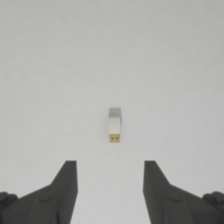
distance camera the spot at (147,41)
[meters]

About 0.191 m from the camera.

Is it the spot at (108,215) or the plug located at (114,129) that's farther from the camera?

The spot at (108,215), by depth.

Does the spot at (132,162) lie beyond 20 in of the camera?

No

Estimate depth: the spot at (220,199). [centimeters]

About 6.0 cm.

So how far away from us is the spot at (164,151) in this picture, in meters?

Around 0.227 m.

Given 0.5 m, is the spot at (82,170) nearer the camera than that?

Yes

